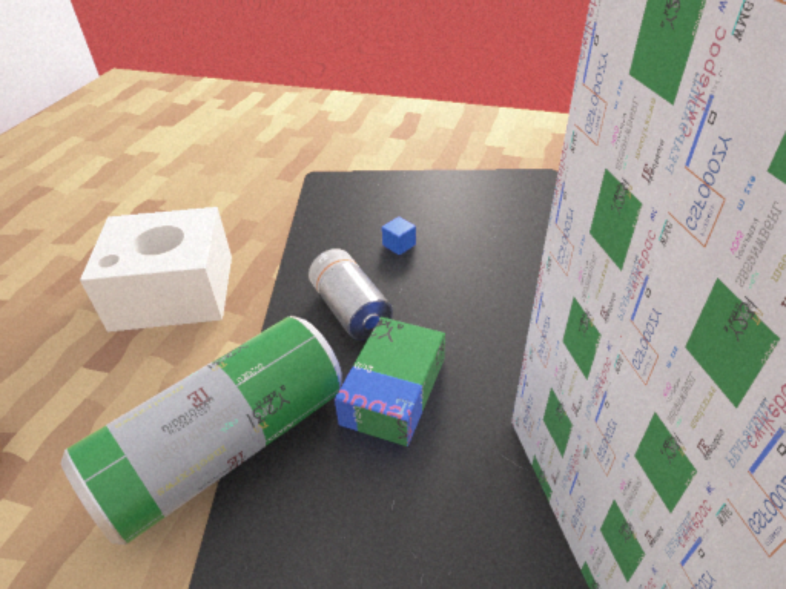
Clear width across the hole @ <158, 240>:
3.4 cm
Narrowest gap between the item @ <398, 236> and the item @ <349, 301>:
4.2 cm
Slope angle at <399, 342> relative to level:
0°
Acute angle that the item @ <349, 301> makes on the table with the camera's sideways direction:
60°
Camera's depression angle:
42°
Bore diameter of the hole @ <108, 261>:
1.4 cm
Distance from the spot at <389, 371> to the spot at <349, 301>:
6.0 cm
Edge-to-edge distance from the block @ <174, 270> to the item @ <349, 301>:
6.3 cm
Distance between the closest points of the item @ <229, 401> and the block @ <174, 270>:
6.8 cm
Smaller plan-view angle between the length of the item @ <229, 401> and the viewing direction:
49°
